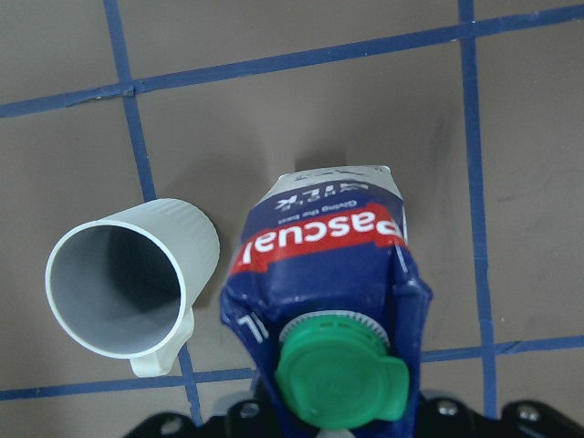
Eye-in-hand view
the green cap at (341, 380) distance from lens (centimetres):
11.4
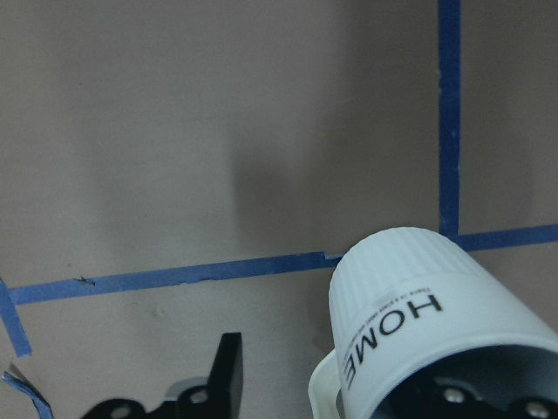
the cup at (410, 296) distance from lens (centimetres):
14.7
